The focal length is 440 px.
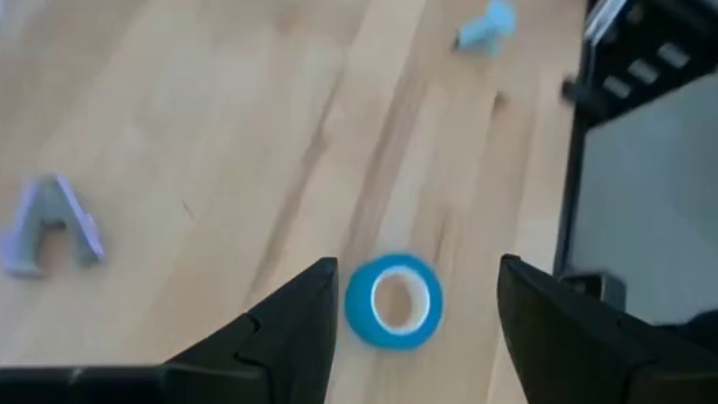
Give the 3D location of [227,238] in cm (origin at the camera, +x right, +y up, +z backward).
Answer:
(-8.2, -2.3, -27.9)

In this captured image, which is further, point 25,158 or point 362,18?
point 362,18

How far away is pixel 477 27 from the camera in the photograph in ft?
1.228

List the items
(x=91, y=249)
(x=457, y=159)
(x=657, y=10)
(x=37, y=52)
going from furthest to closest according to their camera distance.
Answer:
(x=657, y=10), (x=457, y=159), (x=37, y=52), (x=91, y=249)

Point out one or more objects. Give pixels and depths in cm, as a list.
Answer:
- purple staple remover [53, 222]: 23.7 cm

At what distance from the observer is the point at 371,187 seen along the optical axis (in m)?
0.326

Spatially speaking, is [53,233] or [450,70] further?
[450,70]

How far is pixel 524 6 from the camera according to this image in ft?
1.467

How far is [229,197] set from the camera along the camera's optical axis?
286 millimetres

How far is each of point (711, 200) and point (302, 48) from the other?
231.2 centimetres

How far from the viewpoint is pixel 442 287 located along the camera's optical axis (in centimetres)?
32.4

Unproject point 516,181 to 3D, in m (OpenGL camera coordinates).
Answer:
(0.137, 0.018, -0.378)

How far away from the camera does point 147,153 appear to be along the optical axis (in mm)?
275

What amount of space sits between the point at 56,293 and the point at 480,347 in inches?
10.67

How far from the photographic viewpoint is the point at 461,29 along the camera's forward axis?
404 mm

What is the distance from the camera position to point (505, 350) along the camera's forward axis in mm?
329

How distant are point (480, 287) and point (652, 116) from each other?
2075 mm

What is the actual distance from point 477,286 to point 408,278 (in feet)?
0.234
